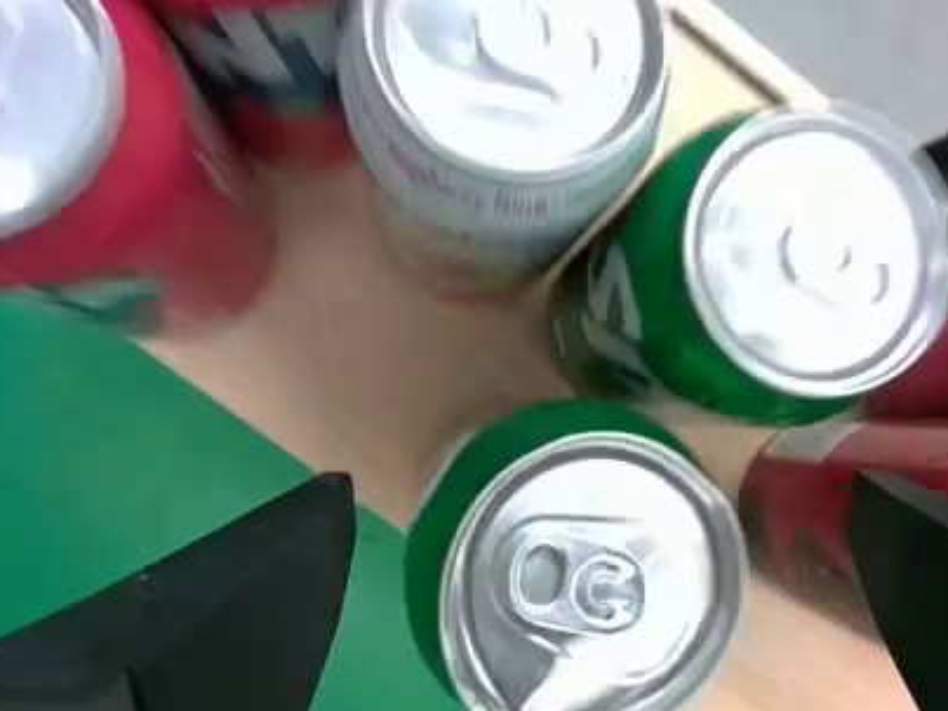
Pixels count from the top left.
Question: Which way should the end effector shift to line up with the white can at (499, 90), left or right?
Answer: The lateral correction needed for the white can at (499, 90) is to the left.

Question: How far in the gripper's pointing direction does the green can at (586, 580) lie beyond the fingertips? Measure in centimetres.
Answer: The along-axis distance from the fingertips to the green can at (586, 580) works out to 1.5cm.

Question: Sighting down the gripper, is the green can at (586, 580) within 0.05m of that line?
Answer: yes

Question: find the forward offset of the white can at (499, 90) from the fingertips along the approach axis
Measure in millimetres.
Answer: Moving straight along its axis, the tool tip reaches the level of the white can at (499, 90) after 45mm.

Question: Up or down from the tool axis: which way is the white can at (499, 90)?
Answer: For pointing at the white can at (499, 90), the required vertical shift in the end effector's frame is up.

